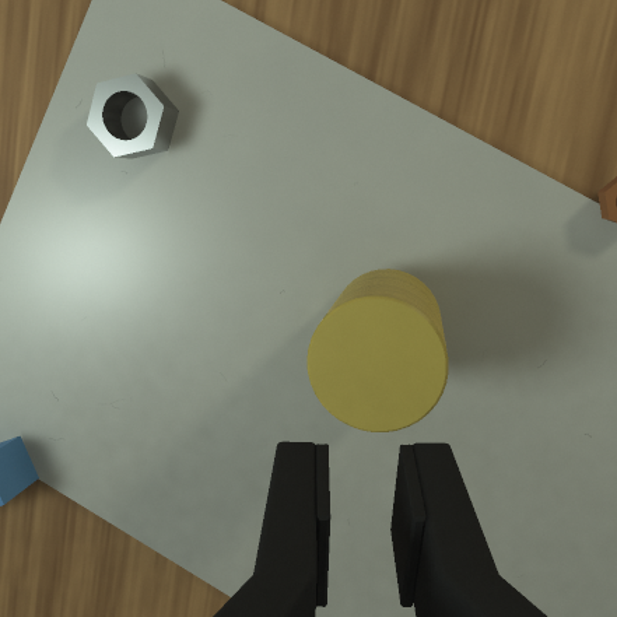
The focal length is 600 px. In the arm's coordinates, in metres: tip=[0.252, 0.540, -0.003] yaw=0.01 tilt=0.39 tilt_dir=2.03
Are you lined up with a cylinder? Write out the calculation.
Cylinder: pixel (379, 353)
Spot straight below the gripper: (386, 351)
Error right in the image ≈ -0.002 m
Error up in the image ≈ 0.000 m
Image right, in the arm's axes = (cos(yaw), sin(yaw)) = (cos(0.01), sin(0.01)) = (1.000, 0.010)
Image up, in the arm's axes = (-sin(yaw), cos(yaw)) = (-0.010, 1.000)
Move = error right × image right + error up × image up = -0.002 × (1.000, 0.010) + 0.000 × (-0.010, 1.000) = (-0.002, 0.000) m
New position = tip + move = (0.252, 0.540) + (-0.002, 0.000) = (0.250, 0.540) m
Distance to move = √((-0.002)² + 0.000²) = 0.002 m
Lined up (within 0.02 m)? 0.002 < 0.02, so yes
